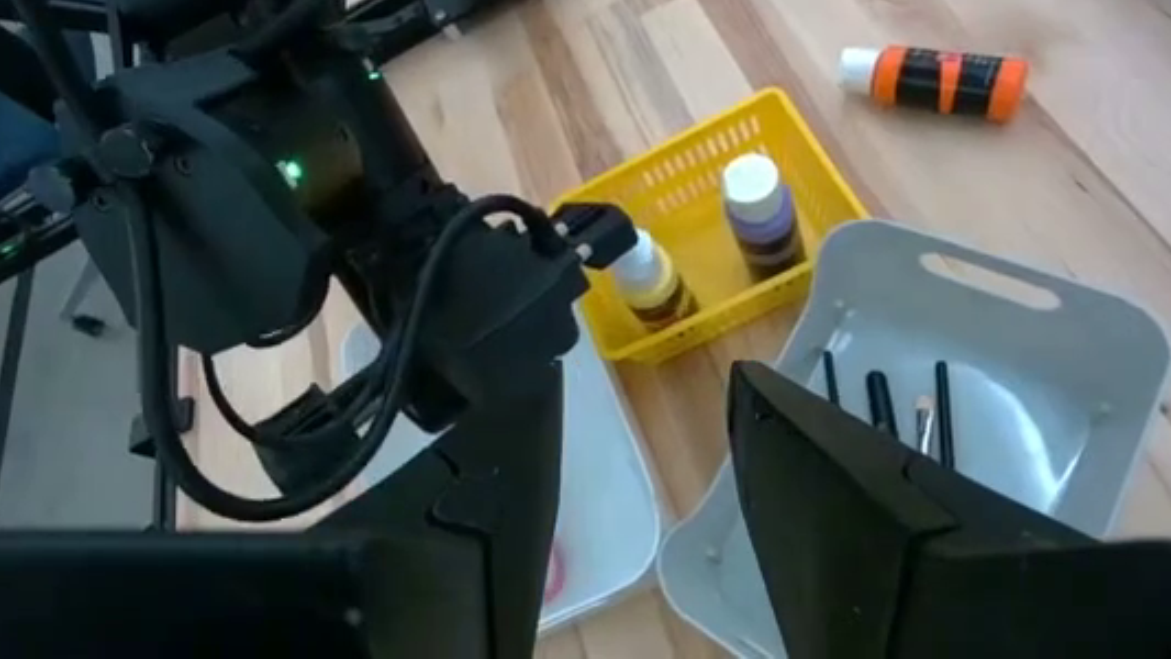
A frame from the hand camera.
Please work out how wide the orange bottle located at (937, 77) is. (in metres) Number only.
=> 0.033
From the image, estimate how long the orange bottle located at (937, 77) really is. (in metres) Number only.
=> 0.100
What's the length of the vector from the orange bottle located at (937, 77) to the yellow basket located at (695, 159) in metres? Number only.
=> 0.143
